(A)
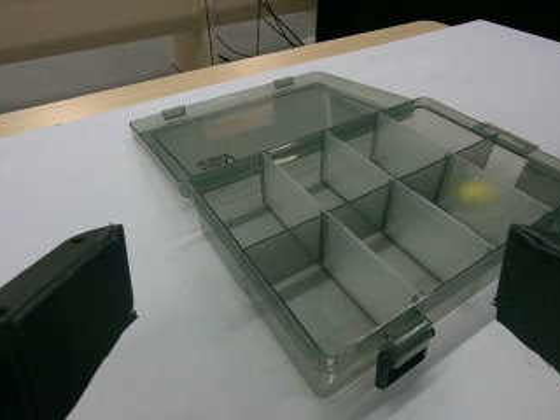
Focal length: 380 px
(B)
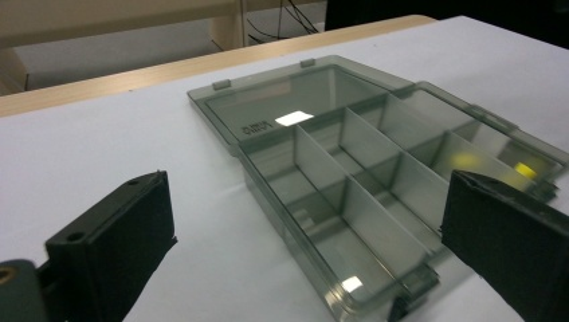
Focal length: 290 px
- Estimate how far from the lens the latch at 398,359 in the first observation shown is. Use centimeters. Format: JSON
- {"value_cm": 15.1}
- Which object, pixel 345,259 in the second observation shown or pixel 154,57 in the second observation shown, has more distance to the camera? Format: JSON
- {"value": "pixel 154,57 in the second observation shown"}
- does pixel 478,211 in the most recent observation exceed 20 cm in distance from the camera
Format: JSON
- {"value": false}
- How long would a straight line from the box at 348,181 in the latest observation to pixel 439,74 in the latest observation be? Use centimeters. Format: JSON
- {"value_cm": 28.6}
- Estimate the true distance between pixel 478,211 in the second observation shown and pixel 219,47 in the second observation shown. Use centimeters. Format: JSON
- {"value_cm": 224.3}
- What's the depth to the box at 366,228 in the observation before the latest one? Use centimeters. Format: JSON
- {"value_cm": 22.8}
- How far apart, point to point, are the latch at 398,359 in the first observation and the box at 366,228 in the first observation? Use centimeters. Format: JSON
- {"value_cm": 9.1}
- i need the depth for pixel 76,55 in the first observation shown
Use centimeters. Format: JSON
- {"value_cm": 229.4}
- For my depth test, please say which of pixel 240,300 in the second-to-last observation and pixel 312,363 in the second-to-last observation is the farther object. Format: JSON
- {"value": "pixel 240,300 in the second-to-last observation"}
